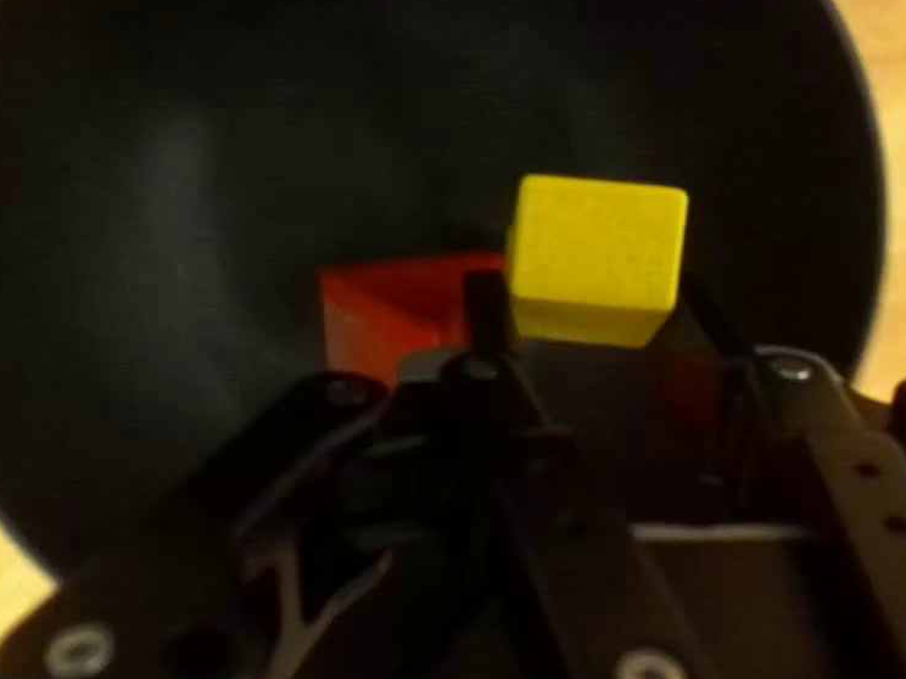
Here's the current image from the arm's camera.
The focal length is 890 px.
width across the small yellow box-shaped block seen at 596,243 = 3.0cm
the small yellow box-shaped block seen at 596,243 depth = 15.6cm
